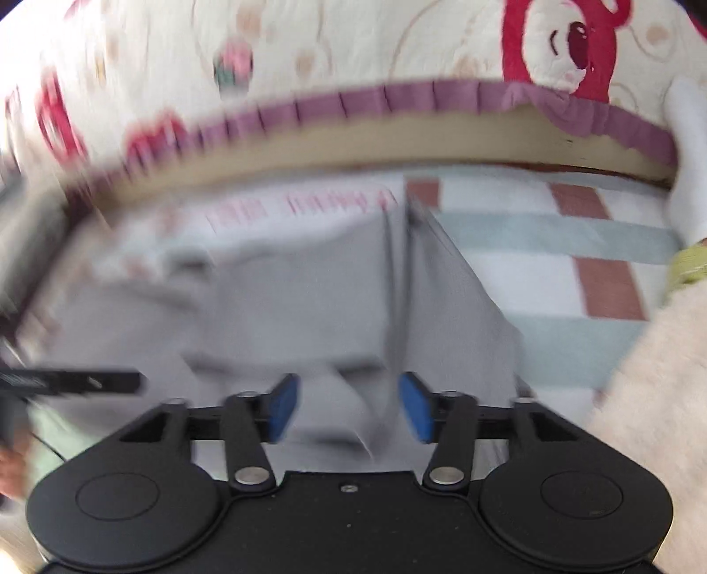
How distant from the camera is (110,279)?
481 mm

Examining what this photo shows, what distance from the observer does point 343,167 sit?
1.490 ft

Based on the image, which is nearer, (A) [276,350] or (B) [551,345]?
(B) [551,345]

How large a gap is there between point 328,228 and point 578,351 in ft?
0.954

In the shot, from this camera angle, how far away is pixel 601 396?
18.6 cm

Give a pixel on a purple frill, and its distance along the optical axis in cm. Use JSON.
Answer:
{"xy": [398, 101], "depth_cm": 33.8}

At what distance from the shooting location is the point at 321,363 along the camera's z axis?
0.259m

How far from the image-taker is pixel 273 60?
32.7 centimetres

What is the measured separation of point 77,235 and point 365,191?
59.8 cm

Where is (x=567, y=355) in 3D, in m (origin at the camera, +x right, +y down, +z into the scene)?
(0.172, 0.040, 0.215)

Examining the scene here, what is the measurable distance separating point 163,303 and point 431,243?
0.327 meters

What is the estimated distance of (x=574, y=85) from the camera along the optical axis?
210 mm

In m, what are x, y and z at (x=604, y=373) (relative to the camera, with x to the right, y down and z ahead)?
(0.199, 0.053, 0.195)

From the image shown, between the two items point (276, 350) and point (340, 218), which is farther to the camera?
point (340, 218)

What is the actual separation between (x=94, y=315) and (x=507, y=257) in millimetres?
588

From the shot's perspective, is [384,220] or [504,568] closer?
[504,568]

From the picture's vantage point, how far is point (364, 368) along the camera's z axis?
9.81 inches

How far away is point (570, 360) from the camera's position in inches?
8.37
